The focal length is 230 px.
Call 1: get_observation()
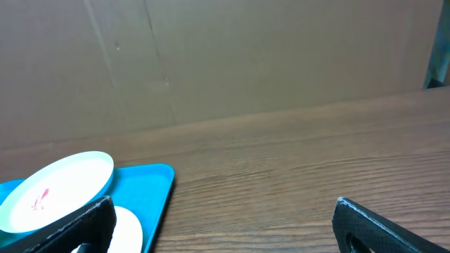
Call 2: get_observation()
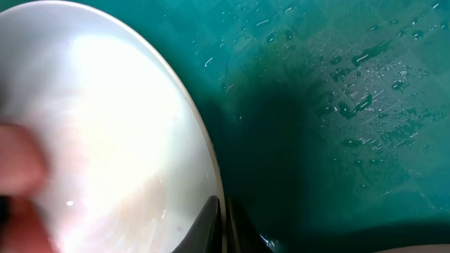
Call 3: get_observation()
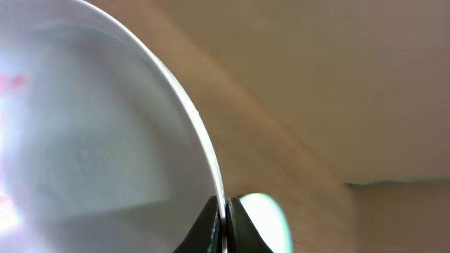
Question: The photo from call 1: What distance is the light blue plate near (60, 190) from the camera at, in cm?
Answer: 42.7 cm.

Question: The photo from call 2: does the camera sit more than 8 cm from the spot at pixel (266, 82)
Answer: Yes.

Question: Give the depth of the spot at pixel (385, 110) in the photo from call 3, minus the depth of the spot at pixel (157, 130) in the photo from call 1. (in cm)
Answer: -13.7 cm.

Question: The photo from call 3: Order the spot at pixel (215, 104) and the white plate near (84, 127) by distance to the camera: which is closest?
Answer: The white plate near (84, 127).

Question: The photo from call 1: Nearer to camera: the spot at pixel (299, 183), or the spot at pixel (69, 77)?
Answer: The spot at pixel (299, 183).

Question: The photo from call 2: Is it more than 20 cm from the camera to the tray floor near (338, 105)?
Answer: No.

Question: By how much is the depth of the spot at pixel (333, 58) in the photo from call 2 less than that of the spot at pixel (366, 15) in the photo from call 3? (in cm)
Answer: 26.2 cm.

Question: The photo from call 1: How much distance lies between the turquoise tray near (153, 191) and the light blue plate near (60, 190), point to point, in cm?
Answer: 18.8 cm.

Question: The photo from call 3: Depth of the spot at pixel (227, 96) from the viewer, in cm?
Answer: 45.5 cm.

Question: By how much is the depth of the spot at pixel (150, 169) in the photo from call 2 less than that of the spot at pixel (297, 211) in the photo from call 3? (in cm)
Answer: 41.1 cm.

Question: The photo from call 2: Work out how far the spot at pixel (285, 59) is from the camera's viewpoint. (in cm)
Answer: 9.5 cm.

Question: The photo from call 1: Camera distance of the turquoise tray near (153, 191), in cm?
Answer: 39.8 cm.

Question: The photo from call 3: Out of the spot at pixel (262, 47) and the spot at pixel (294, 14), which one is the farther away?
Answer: The spot at pixel (262, 47).

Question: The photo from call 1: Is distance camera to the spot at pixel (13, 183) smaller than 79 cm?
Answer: Yes.

